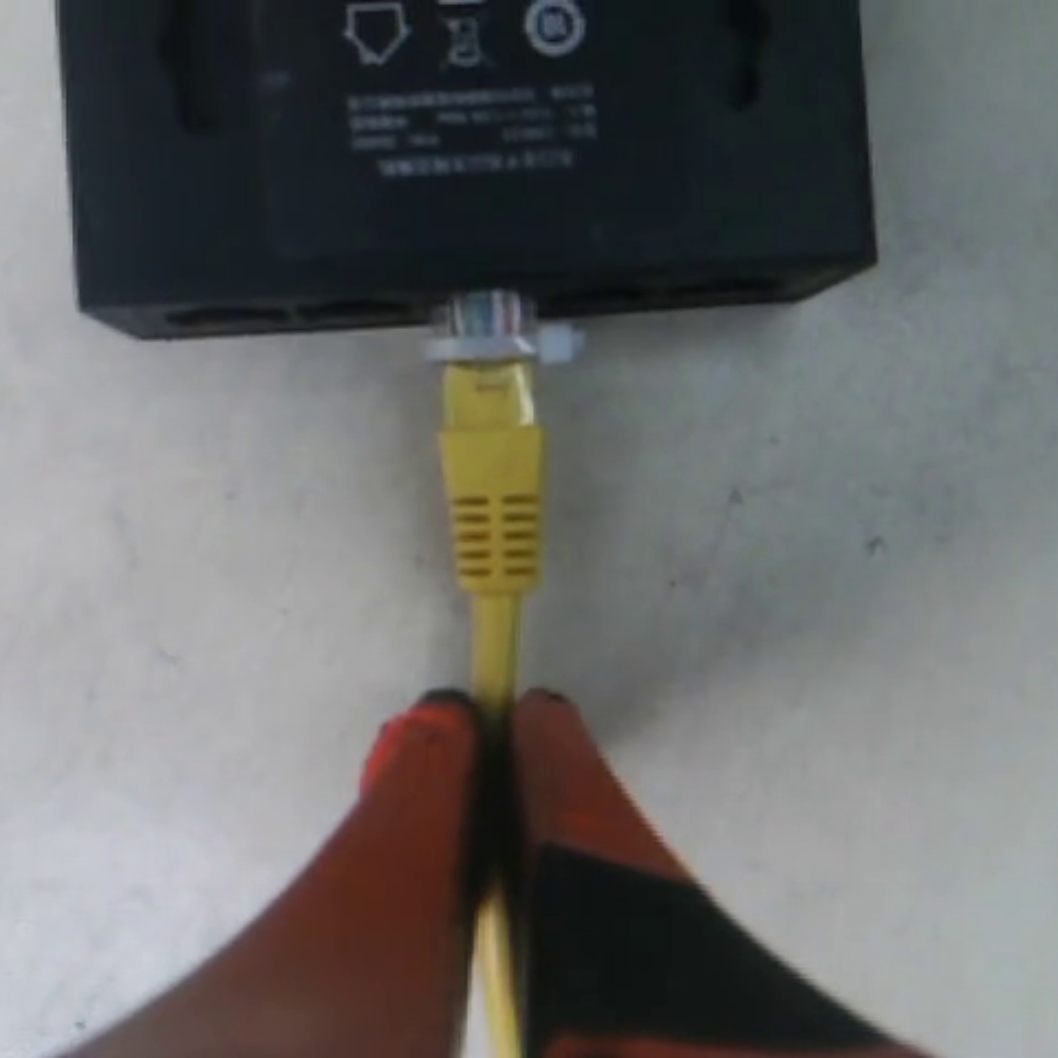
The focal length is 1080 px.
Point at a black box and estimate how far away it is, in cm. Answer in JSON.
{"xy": [294, 164], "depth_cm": 10.3}
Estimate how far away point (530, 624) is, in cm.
13.4
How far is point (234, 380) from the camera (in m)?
0.13
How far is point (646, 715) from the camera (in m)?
0.14
